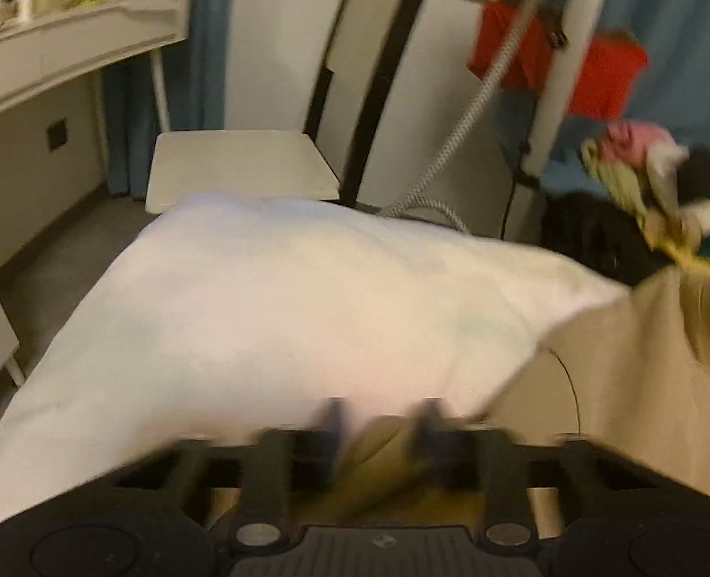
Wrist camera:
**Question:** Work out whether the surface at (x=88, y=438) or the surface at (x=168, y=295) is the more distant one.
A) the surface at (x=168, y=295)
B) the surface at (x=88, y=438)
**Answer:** A)

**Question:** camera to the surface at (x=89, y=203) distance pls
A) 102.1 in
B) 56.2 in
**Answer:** B)

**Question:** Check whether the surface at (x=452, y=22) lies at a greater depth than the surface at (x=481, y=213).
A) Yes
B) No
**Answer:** B)

